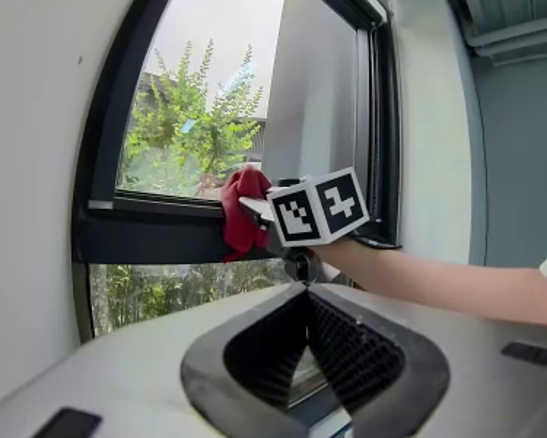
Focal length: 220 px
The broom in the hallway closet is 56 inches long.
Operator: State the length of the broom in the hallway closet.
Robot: 56 inches
Operator: What's farther from the viewpoint: pixel (266,8) or the cloth at (237,212)?
Robot: pixel (266,8)
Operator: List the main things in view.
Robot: Window, red cloth, arm, black-and-white marker cube, gripper, plants outside
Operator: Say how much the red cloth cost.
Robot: Can't tell from the photo
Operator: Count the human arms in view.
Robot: One
